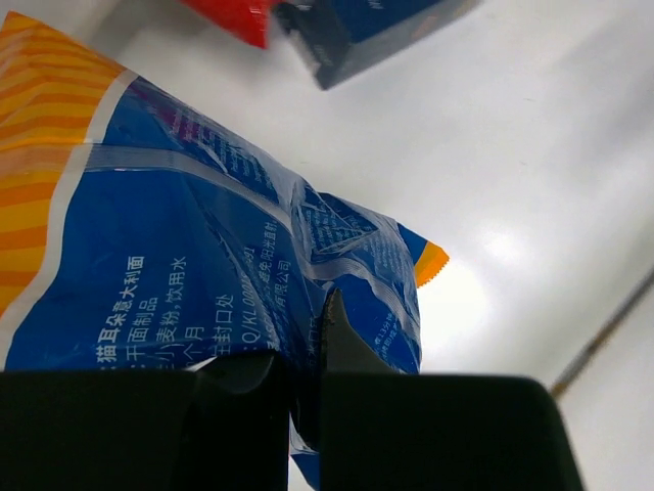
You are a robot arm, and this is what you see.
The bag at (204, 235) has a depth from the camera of 4 in.
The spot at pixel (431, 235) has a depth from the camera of 15 in.
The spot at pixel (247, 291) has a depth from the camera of 4 in.
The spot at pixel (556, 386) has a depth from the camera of 16 in.
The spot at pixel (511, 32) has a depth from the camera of 17 in.
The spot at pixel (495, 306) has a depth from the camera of 15 in.
